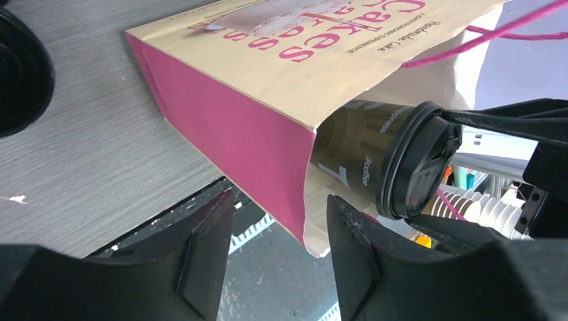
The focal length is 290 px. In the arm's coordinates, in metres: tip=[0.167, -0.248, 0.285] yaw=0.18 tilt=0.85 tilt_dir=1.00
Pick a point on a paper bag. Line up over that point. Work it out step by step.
Paper bag: at (249, 89)
Spot straight below the gripper: (148, 127)
Error right in the image ≈ -0.004 m
Error up in the image ≈ 0.053 m
Image right, in the arm's axes = (cos(yaw), sin(yaw)) = (cos(0.18), sin(0.18)) = (0.984, 0.179)
Image up, in the arm's axes = (-sin(yaw), cos(yaw)) = (-0.179, 0.984)
Move = error right * image right + error up * image up = -0.004 * (0.984, 0.179) + 0.053 * (-0.179, 0.984) = (-0.013, 0.051) m
New position = tip + move = (0.167, -0.248) + (-0.013, 0.051) = (0.154, -0.197) m
Distance to move = sqrt((-0.013)^2 + 0.051^2) = 0.053 m
Already lined up (within 0.02 m)? 0.053 >= 0.02, so no
